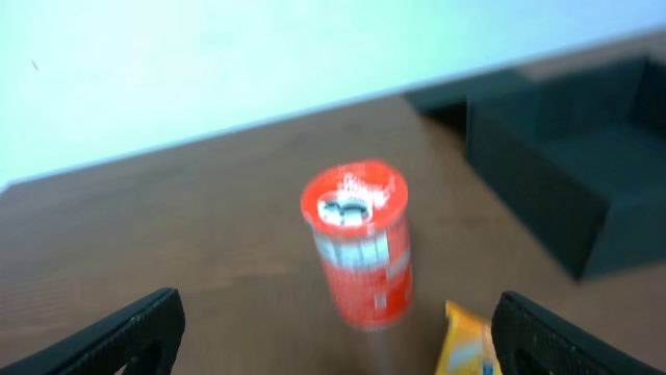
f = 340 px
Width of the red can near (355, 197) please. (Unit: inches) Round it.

Approximately 2 inches.

